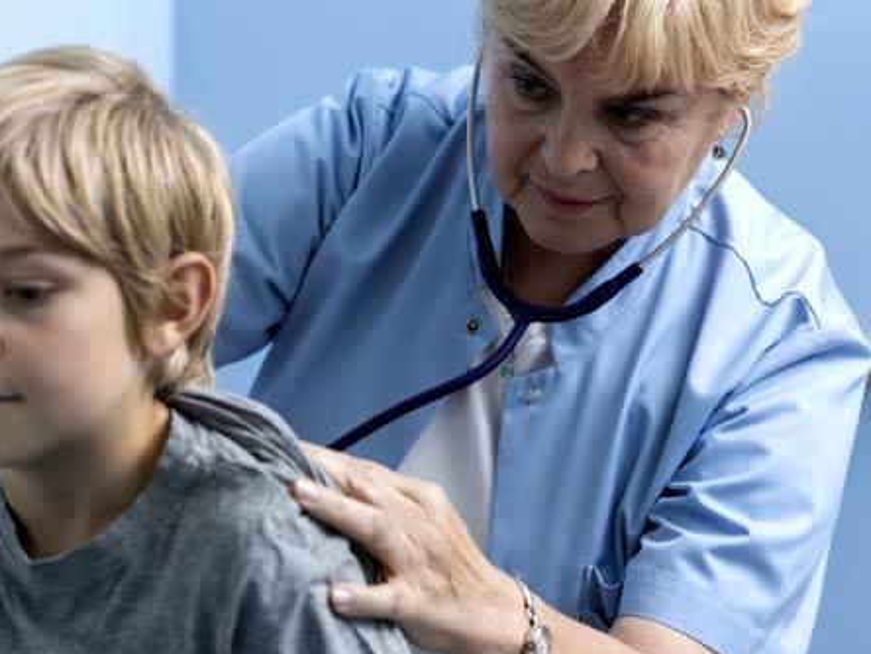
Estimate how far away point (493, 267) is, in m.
1.763
